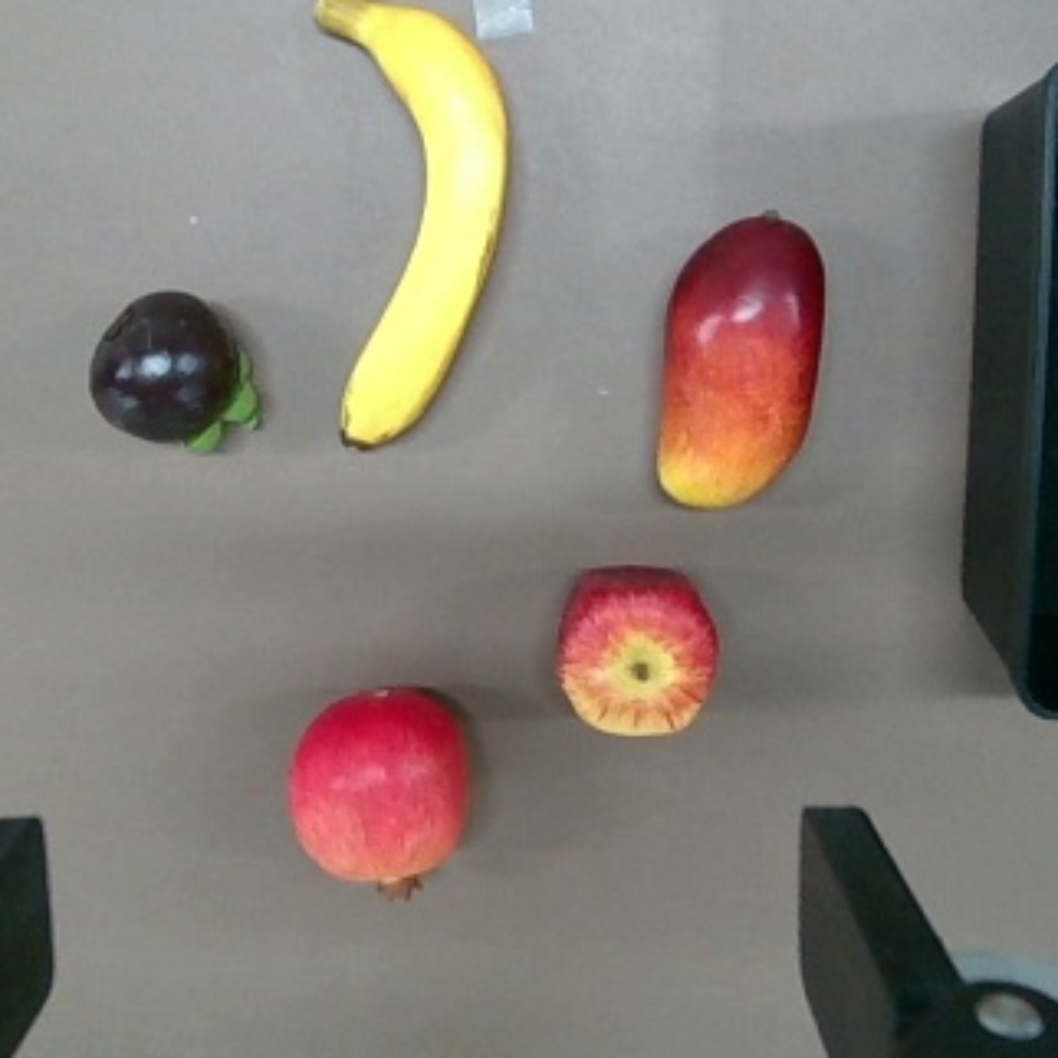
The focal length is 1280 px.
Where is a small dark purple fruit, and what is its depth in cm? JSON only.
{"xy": [169, 379], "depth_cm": 50.8}
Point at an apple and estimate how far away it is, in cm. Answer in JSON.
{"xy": [639, 625], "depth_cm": 50.3}
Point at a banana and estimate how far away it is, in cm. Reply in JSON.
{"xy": [425, 57], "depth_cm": 51.4}
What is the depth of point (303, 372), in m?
0.558
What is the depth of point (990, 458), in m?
0.512
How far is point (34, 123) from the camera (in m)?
0.550
